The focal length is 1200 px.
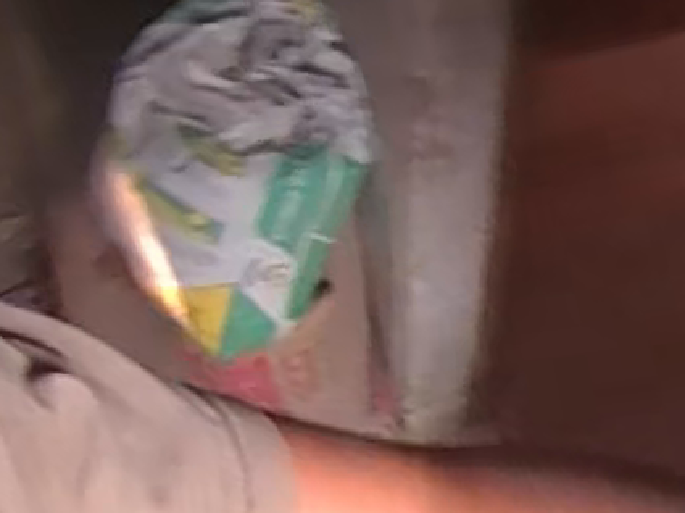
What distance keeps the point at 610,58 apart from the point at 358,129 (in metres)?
0.583

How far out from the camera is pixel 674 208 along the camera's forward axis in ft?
7.226

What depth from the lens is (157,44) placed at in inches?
50.80

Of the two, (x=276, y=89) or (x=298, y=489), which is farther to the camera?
(x=276, y=89)

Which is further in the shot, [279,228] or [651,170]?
[651,170]

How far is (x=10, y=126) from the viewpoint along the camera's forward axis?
242.4 centimetres

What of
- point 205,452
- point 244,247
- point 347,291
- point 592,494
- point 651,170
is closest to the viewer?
point 205,452

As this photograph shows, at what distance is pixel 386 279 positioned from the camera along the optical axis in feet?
4.408

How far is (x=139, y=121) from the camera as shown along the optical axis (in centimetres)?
128.8

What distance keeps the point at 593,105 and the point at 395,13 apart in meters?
0.688

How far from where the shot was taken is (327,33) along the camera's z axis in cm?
124.4

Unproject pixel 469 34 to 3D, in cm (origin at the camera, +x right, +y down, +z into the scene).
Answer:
(10.6, -18.5, 100.1)

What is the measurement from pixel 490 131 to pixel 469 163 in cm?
5.9

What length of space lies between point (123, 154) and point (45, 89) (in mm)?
1242

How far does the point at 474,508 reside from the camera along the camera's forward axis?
1.273 ft

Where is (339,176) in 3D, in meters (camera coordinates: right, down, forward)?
(-0.003, -0.082, 1.241)

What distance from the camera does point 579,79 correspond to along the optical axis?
1565 mm

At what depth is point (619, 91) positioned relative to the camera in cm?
174.5

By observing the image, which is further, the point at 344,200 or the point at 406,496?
the point at 344,200

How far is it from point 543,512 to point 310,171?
848mm

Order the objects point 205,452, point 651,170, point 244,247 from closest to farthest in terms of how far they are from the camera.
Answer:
point 205,452 < point 244,247 < point 651,170

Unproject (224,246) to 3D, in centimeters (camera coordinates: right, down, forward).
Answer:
(-12.1, -1.1, 123.4)

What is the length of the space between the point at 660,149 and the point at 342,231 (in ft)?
3.057
